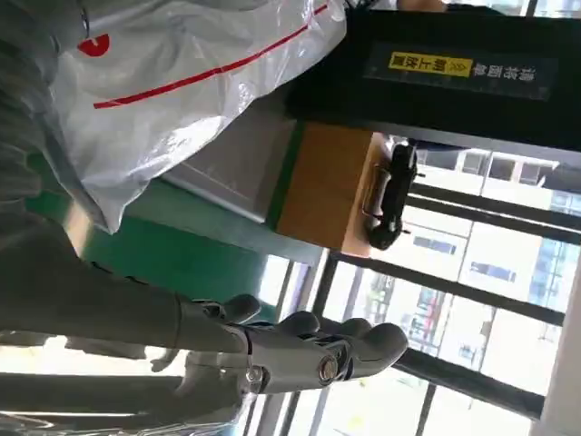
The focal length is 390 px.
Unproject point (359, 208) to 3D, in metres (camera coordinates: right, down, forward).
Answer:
(0.115, -0.016, 0.657)

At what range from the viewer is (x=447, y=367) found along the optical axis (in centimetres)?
272.3

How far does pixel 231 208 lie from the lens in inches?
18.82

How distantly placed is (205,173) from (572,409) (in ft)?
7.117

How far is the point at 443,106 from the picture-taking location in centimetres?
45.1

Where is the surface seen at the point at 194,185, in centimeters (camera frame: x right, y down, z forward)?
(-9.7, -3.3, 40.5)

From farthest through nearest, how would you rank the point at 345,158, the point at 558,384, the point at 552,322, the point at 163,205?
the point at 552,322
the point at 558,384
the point at 345,158
the point at 163,205

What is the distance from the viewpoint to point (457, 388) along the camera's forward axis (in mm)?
2639

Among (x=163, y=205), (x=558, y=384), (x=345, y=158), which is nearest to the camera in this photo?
(x=163, y=205)

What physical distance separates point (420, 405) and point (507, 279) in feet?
3.666

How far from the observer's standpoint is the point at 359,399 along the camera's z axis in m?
2.934

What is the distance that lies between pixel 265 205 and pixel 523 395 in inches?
106.88

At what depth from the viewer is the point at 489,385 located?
8.414 feet

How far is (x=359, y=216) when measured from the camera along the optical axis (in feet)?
2.204

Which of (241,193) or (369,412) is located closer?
(241,193)

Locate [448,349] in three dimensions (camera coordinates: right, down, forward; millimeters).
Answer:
(1165, 965, 2828)

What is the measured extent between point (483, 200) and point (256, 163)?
298.8cm

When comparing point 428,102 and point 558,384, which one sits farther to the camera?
point 558,384

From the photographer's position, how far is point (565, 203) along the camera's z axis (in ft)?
9.658

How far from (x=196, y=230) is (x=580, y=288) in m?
2.152

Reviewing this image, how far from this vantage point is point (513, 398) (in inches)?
97.42

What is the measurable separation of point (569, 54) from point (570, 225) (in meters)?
2.901

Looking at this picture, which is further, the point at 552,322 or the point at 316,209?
the point at 552,322
